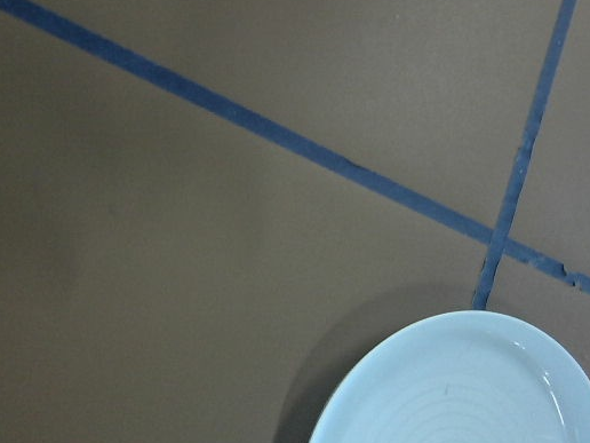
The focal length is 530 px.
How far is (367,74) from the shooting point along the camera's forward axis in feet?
0.939

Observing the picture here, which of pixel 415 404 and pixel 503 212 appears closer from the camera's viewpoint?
pixel 415 404

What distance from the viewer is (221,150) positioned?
0.853 feet

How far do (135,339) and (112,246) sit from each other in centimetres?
4.4

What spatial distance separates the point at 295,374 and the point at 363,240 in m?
0.076

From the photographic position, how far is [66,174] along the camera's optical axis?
0.238 meters

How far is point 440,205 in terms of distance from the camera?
295 mm

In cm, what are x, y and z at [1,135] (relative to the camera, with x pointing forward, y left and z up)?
(23.2, 12.9, 3.8)

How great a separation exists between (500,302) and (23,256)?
0.810ft

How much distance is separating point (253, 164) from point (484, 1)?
17.2cm

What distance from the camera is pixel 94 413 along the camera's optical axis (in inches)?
9.29

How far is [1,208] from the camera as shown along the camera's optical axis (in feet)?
0.754

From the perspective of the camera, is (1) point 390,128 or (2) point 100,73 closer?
(2) point 100,73

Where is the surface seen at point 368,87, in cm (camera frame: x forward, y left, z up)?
(28.6, -4.0, 7.2)

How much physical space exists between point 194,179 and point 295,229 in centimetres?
5.6

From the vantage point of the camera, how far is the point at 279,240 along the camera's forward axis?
26.6 cm

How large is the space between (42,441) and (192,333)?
7.7 cm

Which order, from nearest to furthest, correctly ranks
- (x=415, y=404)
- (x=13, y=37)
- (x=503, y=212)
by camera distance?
(x=13, y=37)
(x=415, y=404)
(x=503, y=212)

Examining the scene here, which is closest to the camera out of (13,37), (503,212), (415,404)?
(13,37)

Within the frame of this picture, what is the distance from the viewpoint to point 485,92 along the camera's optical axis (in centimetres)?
30.8

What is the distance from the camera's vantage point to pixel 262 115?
0.268 m

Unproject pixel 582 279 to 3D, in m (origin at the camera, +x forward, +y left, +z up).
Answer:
(0.321, -0.173, -0.035)
